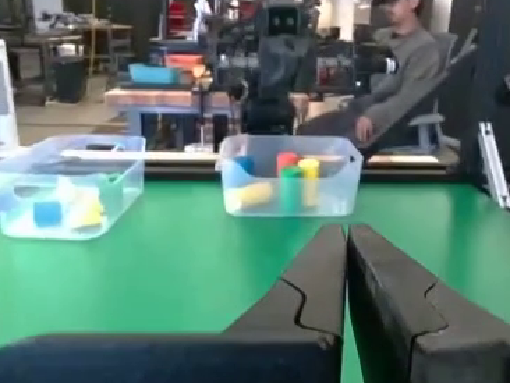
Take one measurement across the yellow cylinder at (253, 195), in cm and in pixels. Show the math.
Real size ≈ 6.8 cm
Edges: (224, 203), (272, 191)
Size in the image = √((272 - 224)² + (203 - 191)²) = 49 px
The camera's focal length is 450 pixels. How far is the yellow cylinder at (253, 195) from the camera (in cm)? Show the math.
Depth = focal length · real size / size in the image = 450 · 6.8 / 49 = 62.4 cm
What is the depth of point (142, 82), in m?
1.89
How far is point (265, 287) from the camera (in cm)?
46.1
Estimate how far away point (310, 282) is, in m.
0.07
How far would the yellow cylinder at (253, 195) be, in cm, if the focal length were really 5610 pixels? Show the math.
Depth = focal length · real size / size in the image = 5610 · 6.8 / 49 = 778.5 cm
